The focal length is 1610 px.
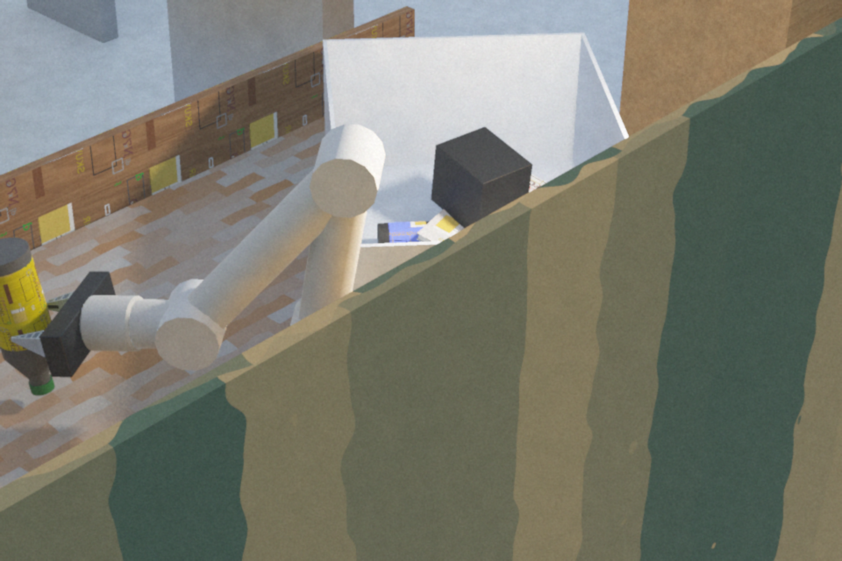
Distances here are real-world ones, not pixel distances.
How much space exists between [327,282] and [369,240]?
1.659ft

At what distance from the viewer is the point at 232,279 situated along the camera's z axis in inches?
72.63

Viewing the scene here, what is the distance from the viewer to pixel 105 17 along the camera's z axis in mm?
5124

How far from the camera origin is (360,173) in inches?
69.49

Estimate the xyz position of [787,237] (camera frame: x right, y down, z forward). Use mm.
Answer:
(416, -49, 1828)

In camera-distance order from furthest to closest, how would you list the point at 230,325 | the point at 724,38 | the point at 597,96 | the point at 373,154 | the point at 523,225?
the point at 724,38 → the point at 597,96 → the point at 230,325 → the point at 373,154 → the point at 523,225

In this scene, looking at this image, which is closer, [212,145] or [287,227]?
[287,227]

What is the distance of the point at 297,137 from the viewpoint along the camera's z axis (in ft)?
8.655

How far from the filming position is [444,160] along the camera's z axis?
2.267 meters

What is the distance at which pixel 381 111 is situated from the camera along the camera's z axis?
8.206ft

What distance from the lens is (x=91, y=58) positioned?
5.067 meters

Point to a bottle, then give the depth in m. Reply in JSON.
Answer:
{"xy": [23, 313], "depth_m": 1.920}

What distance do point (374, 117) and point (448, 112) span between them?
117 millimetres

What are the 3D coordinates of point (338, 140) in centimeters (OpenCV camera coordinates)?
(-9.1, -15.6, 179.4)

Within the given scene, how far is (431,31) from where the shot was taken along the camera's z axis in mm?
5271

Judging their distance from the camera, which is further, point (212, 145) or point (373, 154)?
point (212, 145)

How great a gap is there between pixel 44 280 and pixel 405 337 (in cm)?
106.6

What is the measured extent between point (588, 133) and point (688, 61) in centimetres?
148.5
